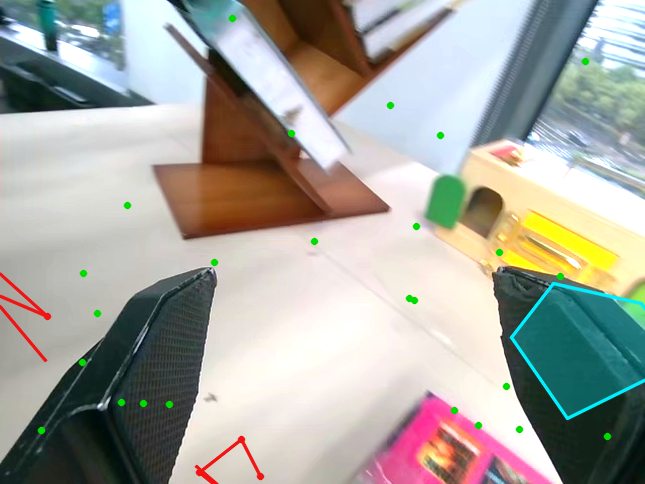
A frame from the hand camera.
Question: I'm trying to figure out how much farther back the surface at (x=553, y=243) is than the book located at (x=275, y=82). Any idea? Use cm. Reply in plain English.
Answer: 8.2cm.

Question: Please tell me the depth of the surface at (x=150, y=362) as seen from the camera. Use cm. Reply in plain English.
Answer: Looks like 6.6cm.

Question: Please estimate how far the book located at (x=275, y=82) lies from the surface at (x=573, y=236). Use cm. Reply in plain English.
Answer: Roughly 34.9cm.

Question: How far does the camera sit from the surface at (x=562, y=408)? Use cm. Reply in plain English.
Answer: The camera is 7.1cm from the surface at (x=562, y=408).

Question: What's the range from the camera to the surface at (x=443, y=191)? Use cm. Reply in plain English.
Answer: I'd say 49.9cm.

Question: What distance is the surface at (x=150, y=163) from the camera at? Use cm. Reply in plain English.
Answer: It's 53.8cm away.

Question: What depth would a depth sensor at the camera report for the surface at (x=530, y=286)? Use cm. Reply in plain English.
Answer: Maybe 8.7cm.

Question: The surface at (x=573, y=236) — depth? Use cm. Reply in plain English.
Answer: The camera is 42.5cm from the surface at (x=573, y=236).

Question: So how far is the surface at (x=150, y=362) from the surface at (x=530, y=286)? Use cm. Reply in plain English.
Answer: Close to 7.8cm.

